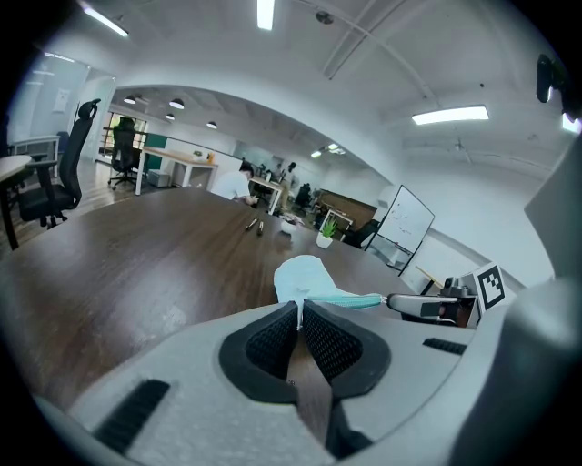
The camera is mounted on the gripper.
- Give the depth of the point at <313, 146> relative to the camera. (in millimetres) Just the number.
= 4791
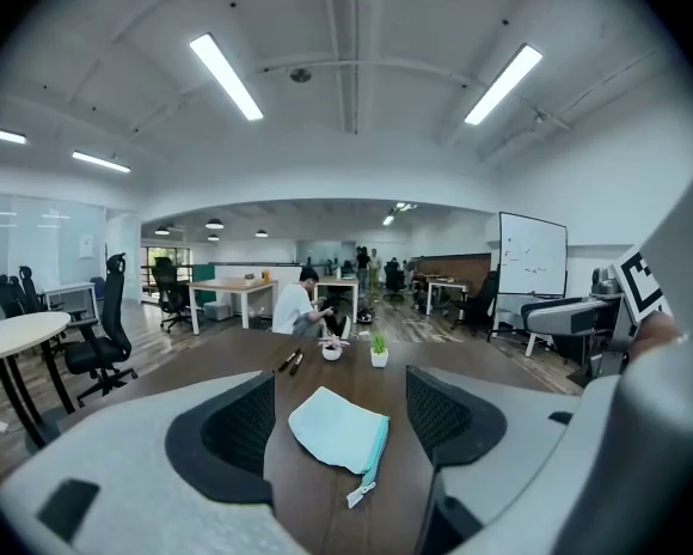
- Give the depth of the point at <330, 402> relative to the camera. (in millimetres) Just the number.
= 329
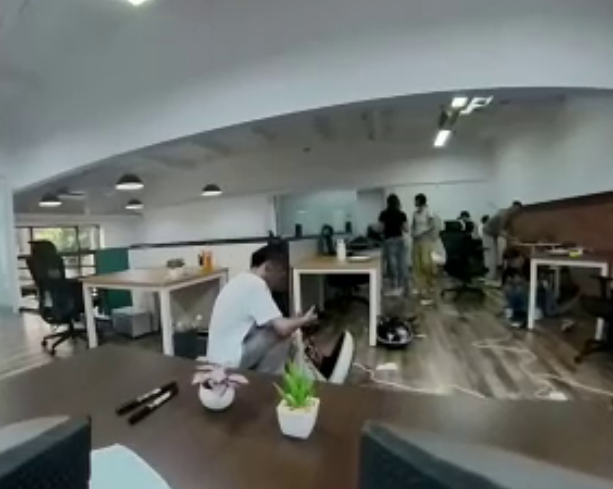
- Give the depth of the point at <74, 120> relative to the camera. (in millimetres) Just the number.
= 3499
